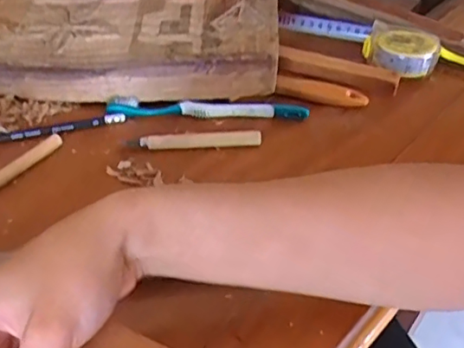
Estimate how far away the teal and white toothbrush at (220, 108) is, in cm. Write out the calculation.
Opposite edges: (106, 108), (310, 112)
Physical size parallel to the image plane ≈ 19.1 cm
Apparent size = √((310 - 106)² + (112 - 108)²) = 204 px
Focal length ≈ 550 px
Distance = focal length · physical size / apparent size = 550 · 19.1 / 204 = 51.5 cm
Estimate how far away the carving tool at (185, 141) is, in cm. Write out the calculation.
Opposite edges: (126, 143), (261, 139)
Physical size parallel to the image plane ≈ 12.1 cm
Apparent size = √((261 - 126)² + (143 - 139)²) = 135 px
Distance = focal length · physical size / apparent size = 550 · 12.1 / 135 = 49.3 cm
